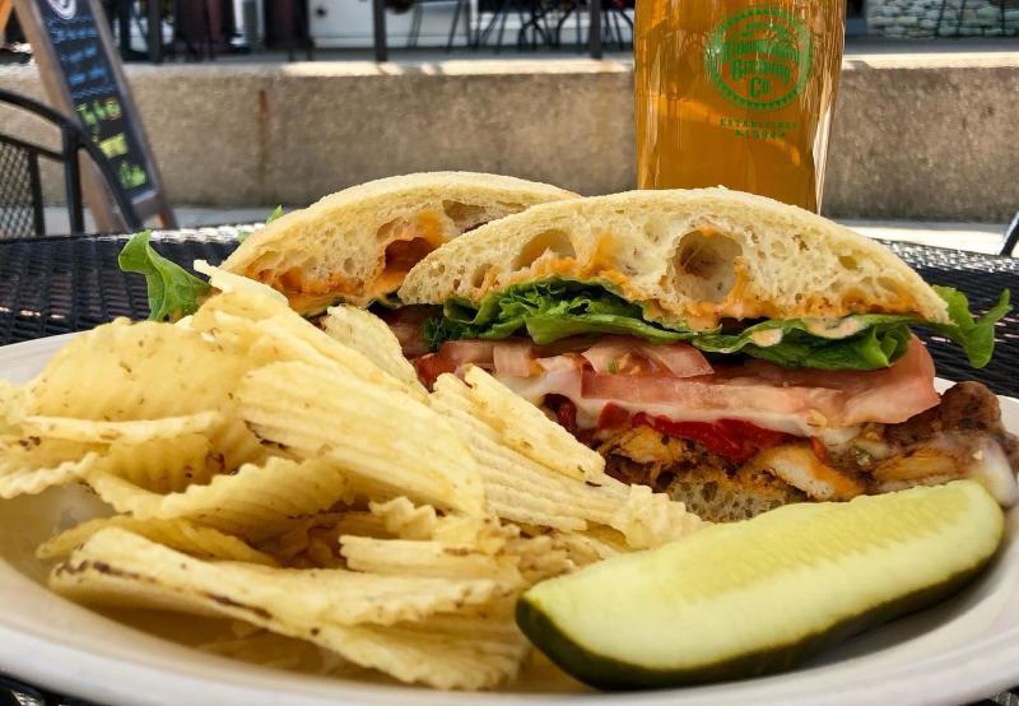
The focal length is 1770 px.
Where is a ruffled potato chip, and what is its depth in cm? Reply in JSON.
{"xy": [313, 613], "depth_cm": 28.6}
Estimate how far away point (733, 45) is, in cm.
49.0
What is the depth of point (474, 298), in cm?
41.3
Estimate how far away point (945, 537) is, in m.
0.325
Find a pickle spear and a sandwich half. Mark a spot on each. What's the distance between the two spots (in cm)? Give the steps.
Pickle spear: at (761, 588), depth: about 29.6 cm
Sandwich half: at (720, 347), depth: about 40.1 cm
Offset across the image: about 4.1 cm
Depth offset = 40.1 - 29.6 = 10.5 cm
Straight-line distance = sqrt(offset across the image^2 + depth offset^2) = sqrt(4.1^2 + 10.5^2) = 11.3 cm
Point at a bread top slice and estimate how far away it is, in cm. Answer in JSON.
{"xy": [682, 258], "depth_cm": 40.6}
